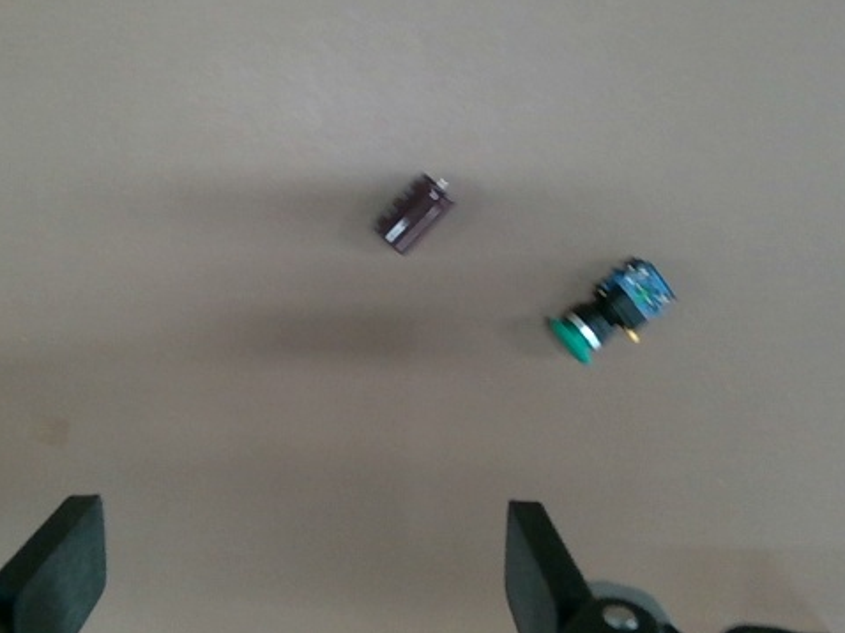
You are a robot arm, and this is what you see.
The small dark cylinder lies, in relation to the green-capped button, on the left side of it in the image.
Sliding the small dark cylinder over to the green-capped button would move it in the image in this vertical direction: down.
